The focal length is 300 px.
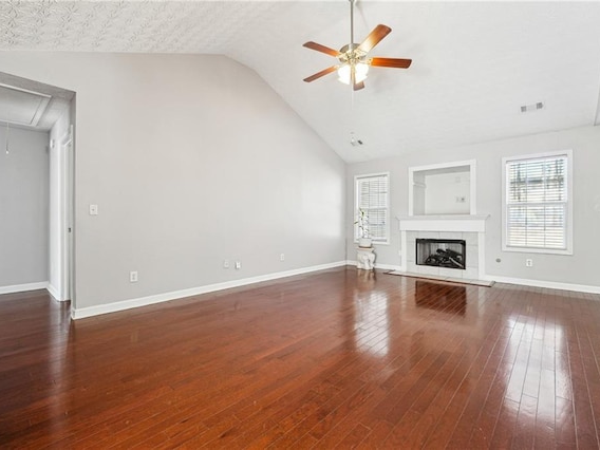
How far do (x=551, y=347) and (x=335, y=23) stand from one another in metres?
4.37

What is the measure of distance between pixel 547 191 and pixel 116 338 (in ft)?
21.5

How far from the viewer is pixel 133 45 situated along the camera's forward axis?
11.6 ft

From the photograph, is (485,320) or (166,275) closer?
(485,320)

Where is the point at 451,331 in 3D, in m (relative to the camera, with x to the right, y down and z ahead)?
(1.55, 1.09, 3.05)

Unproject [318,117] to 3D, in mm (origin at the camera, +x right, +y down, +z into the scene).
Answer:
(383, -2242, 6225)

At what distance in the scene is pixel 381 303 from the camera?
13.3 feet

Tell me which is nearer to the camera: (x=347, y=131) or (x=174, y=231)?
(x=174, y=231)

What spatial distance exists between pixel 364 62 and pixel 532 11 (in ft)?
6.30

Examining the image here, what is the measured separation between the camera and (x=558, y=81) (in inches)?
160

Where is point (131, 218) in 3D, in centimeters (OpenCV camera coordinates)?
(-214, -9, 378)

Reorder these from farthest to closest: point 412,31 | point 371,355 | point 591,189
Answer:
point 591,189, point 412,31, point 371,355

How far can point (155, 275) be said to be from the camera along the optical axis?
4.01 metres

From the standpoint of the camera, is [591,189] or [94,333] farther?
[591,189]

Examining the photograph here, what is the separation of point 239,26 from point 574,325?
5.37 meters

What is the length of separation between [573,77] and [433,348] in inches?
162

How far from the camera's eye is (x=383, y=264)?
22.8 feet

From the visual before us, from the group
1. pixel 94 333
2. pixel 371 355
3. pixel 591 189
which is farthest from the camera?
pixel 591 189

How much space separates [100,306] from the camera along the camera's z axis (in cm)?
353

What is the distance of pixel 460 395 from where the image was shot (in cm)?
193

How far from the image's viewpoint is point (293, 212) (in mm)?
6079

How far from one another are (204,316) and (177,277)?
1024 mm

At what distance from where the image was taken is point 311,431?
1.60m
